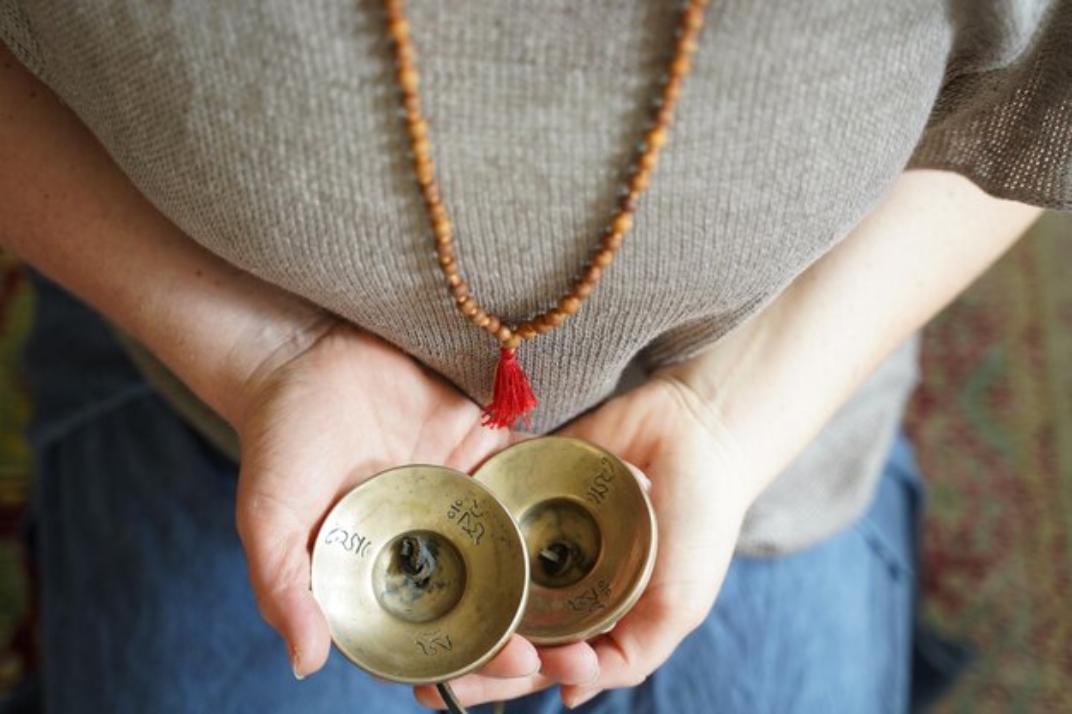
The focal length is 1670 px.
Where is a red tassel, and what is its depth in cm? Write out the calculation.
Position in the image: (509, 394)
Edges: (507, 427), (512, 350)
Span in pixels = sqrt((512 - 507)**2 + (427 - 350)**2) = 77 px
Physical span ~ 2.5 cm
Depth = focal length * physical span / span in pixels = 1670 * 2.5 / 77 = 54.2 cm
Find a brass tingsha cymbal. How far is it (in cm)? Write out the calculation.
Position in the image: (420, 574)
Edges: (398, 468), (444, 680)
Span in pixels = sqrt((444 - 398)**2 + (680 - 468)**2) = 217 px
Physical span ~ 7.1 cm
Depth = focal length * physical span / span in pixels = 1670 * 7.1 / 217 = 54.6 cm
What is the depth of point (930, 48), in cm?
47.5
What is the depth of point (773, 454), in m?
0.607
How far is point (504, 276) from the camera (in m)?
0.497
